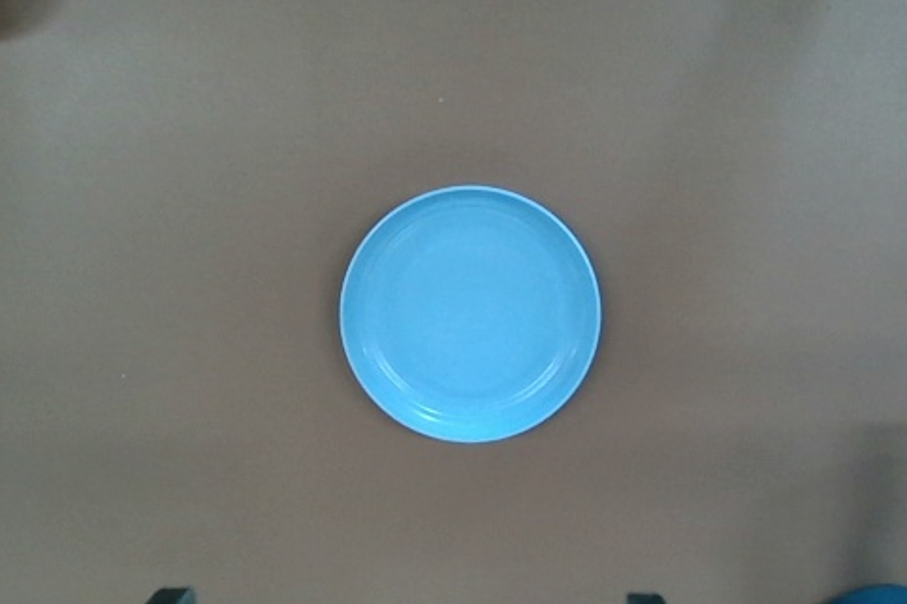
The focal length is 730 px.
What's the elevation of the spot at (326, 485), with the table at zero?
0.0 in
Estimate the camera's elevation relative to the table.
22.4 in
